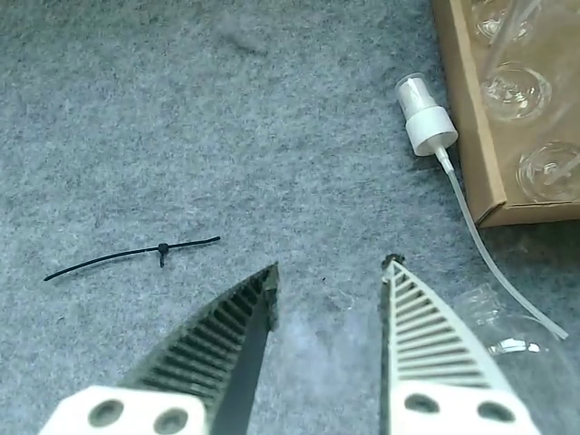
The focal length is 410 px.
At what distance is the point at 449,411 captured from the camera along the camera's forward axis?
0.073 metres

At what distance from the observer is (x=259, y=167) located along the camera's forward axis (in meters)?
0.242

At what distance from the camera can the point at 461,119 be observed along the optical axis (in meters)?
0.206

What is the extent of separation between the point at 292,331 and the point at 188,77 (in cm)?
17.3

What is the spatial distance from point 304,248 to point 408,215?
0.058 m

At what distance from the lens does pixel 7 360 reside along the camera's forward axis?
0.242 meters

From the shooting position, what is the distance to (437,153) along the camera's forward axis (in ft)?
0.695

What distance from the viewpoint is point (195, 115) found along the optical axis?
25.9 cm

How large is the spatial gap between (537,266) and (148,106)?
0.244 meters

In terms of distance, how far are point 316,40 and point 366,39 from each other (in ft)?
0.100

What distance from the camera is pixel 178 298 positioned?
0.231m

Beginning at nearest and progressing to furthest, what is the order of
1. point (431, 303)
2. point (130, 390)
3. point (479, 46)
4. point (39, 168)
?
point (130, 390) → point (431, 303) → point (479, 46) → point (39, 168)

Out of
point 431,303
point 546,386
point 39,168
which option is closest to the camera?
point 431,303

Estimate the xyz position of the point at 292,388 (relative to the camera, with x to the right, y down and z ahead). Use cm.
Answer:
(0.1, 8.7, 20.8)

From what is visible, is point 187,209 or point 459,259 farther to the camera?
point 187,209

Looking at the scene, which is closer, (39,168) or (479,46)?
(479,46)

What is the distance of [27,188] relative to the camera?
269 millimetres

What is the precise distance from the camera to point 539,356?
192 mm

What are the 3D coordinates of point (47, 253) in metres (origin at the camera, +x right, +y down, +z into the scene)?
(-0.150, 0.022, 0.255)

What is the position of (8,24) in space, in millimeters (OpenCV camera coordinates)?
(-214, -147, 309)

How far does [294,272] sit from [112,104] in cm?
16.7

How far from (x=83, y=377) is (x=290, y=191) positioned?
0.156 meters

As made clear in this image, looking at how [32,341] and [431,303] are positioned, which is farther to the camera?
[32,341]
